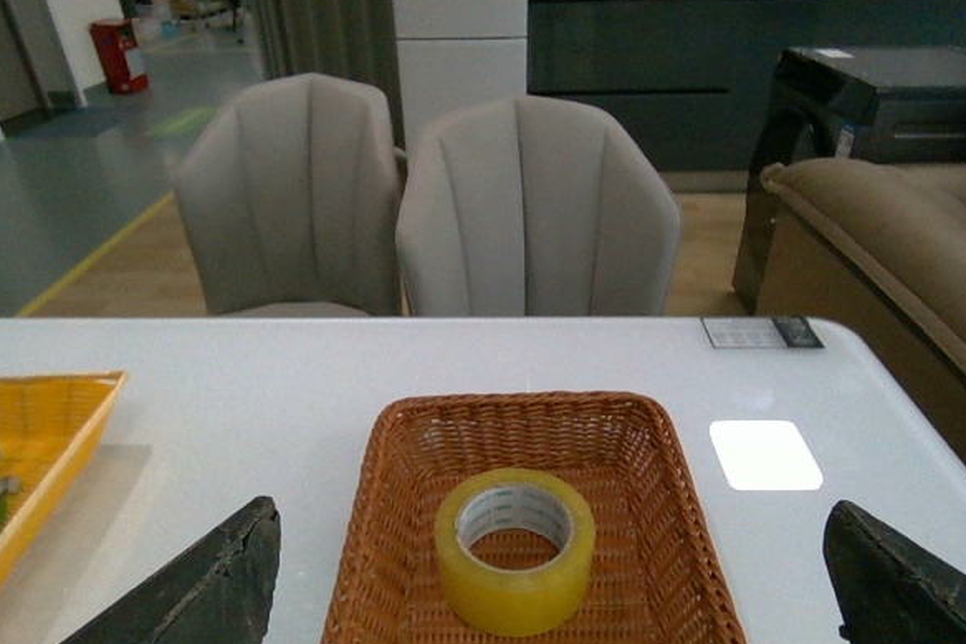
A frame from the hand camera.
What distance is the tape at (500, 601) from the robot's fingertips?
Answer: 34.4 centimeters
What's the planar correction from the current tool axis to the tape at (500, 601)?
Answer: left by 0.7 centimeters, down by 26.9 centimeters
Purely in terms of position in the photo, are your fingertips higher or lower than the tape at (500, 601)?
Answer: higher
